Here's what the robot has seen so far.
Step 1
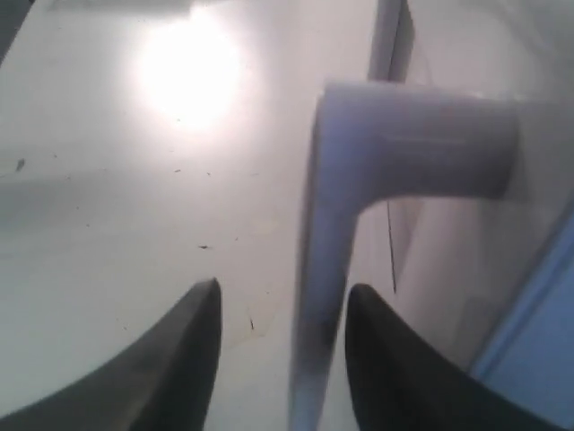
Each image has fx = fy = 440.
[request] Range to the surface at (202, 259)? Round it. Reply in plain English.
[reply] Roughly 35 centimeters.
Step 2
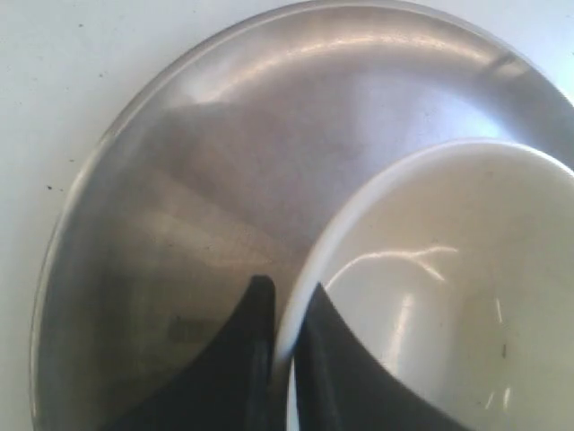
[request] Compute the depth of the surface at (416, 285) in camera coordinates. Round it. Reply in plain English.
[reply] The camera is 17 centimeters from the surface at (416, 285).
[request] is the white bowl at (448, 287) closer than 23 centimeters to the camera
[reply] Yes.
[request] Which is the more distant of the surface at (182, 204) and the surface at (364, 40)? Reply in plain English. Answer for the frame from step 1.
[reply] I think the surface at (364, 40).
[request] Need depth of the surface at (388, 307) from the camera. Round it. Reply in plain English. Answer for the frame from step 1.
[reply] About 10 centimeters from the camera.
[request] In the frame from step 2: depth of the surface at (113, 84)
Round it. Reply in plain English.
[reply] About 17 centimeters.
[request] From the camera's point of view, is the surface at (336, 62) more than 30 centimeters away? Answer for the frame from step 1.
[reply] Yes.
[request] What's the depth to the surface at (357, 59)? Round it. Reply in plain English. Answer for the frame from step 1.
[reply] 60 centimeters or so.
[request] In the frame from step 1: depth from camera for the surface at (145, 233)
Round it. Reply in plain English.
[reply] Estimated at 37 centimeters.
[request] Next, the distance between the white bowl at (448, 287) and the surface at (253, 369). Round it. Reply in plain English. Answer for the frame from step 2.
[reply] About 12 centimeters, straight-line.
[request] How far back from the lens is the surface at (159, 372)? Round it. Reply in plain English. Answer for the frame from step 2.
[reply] That's 15 centimeters.
